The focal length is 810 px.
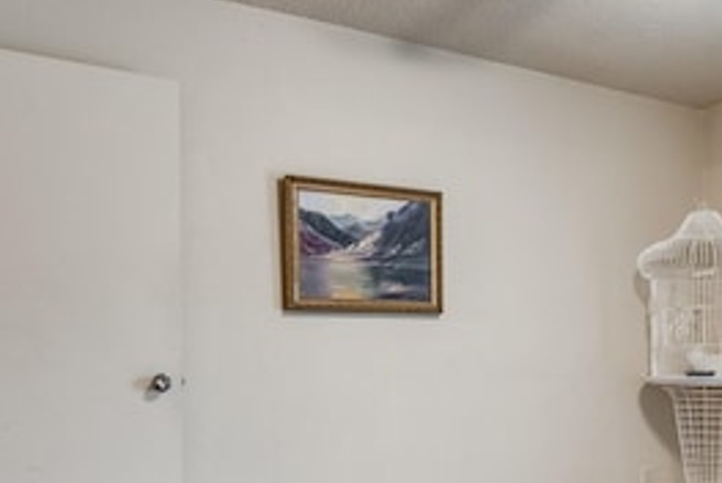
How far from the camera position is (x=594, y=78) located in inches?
166

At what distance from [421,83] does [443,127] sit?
0.22m

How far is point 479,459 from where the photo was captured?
12.2ft

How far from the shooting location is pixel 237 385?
3.39 meters

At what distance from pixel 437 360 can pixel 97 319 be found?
4.73 feet

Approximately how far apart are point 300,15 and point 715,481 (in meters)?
3.00

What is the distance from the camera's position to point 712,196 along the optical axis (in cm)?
444

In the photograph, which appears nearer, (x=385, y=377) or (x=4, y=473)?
(x=4, y=473)

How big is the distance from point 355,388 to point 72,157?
1.38 metres

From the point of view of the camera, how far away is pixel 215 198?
3486mm

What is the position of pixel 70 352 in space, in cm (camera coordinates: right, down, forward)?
(-98, 41, 305)

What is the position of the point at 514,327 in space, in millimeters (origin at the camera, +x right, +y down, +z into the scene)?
(770, 430, 3927)

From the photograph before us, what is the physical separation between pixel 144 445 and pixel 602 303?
2.36 m

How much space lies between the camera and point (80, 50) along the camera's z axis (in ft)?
11.3

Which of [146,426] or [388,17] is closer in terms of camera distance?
[146,426]

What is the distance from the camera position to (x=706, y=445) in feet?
12.7

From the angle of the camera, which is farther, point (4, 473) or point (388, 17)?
point (388, 17)

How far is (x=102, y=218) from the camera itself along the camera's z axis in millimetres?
3169

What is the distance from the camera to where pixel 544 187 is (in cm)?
412

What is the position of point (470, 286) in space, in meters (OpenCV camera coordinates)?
(0.54, 0.22, 3.87)

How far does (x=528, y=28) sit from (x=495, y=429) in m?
1.85
